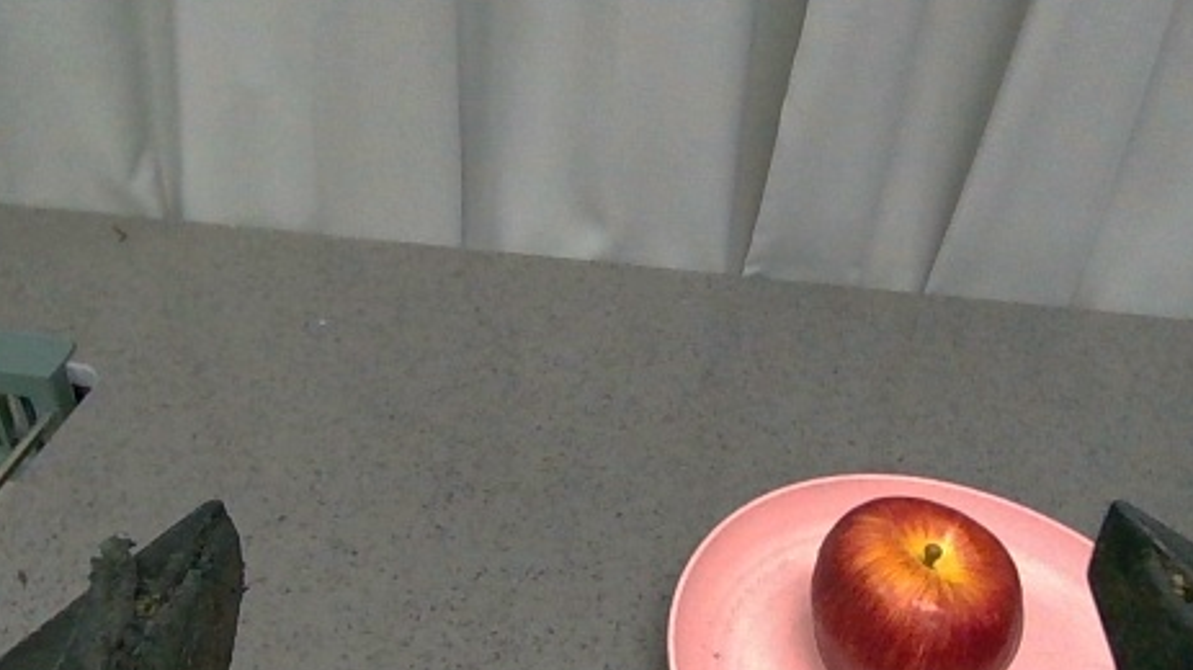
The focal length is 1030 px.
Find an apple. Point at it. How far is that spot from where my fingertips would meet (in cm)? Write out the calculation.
Where the fingertips would meet: pixel (667, 534), depth ≈ 10.2 cm
Apple: pixel (913, 609), depth ≈ 37.3 cm
Ahead = object depth - fingertip depth = 37.3 - 10.2 = 27.1 cm
Right of the fingertips ≈ 11.7 cm
Down from the fingertips ≈ 7.7 cm
Straight-line distance = sqrt(ahead^2 + right^2 + down^2) = sqrt(27.1^2 + 11.7^2 + 7.7^2) = 30.5 cm
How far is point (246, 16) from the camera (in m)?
0.661
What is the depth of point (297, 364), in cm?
60.7
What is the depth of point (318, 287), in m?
0.680
